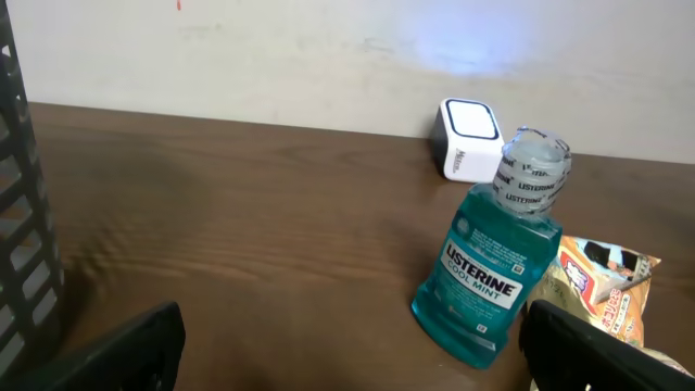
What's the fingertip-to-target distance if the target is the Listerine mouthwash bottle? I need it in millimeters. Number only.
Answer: 157
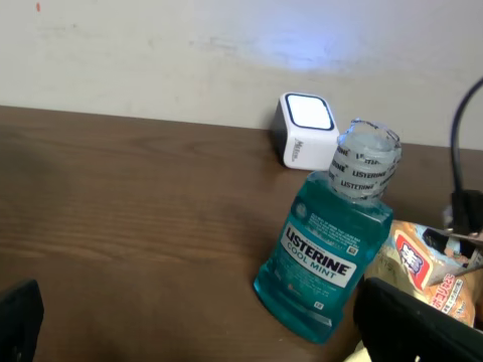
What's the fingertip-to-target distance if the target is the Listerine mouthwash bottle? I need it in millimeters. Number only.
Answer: 160
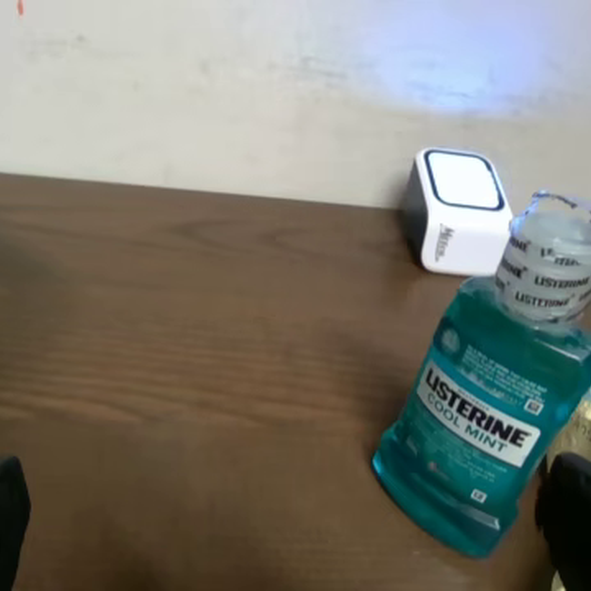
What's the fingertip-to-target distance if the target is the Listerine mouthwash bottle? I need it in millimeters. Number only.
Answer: 155
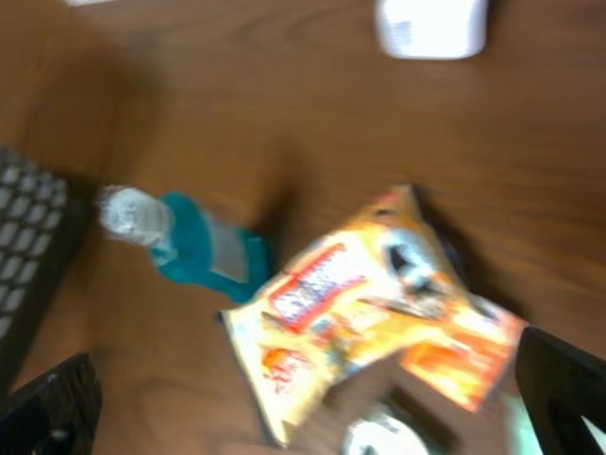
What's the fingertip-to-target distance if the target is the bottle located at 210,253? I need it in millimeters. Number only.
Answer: 243
